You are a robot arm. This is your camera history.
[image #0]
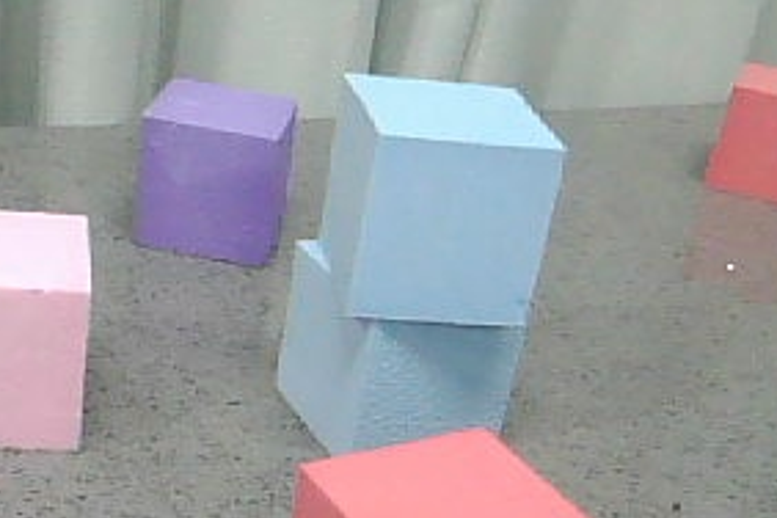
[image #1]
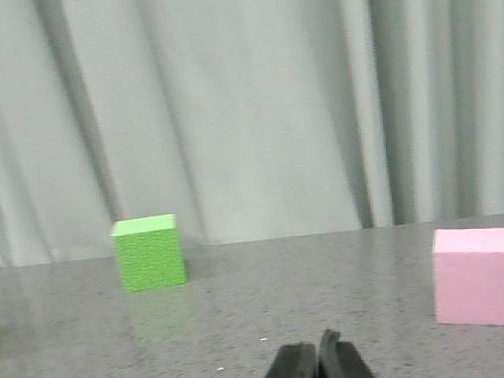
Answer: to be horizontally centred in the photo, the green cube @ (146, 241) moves right.
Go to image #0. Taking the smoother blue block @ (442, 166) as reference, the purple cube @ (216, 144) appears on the left side in the photo.
